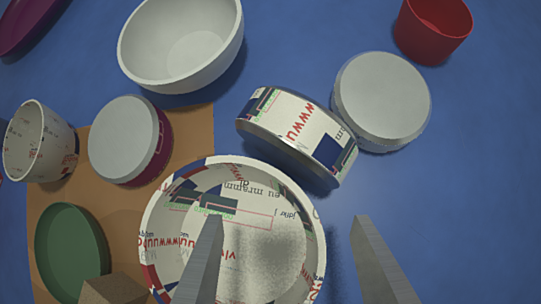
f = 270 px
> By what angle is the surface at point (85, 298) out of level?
approximately 0 deg
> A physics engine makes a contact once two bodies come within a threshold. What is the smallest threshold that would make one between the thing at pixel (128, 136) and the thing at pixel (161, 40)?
approximately 0.9 centimeters
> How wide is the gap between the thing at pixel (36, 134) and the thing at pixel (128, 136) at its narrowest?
approximately 3.6 centimeters
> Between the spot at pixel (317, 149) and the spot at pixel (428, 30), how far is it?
approximately 15.5 centimeters
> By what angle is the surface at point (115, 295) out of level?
approximately 90 deg
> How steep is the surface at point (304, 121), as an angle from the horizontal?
approximately 8 deg
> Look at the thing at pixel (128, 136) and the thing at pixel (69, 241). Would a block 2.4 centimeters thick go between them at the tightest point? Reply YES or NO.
YES
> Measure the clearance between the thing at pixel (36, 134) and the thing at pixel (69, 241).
approximately 2.4 centimeters
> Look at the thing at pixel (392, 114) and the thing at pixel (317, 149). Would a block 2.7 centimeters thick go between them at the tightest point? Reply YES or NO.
NO
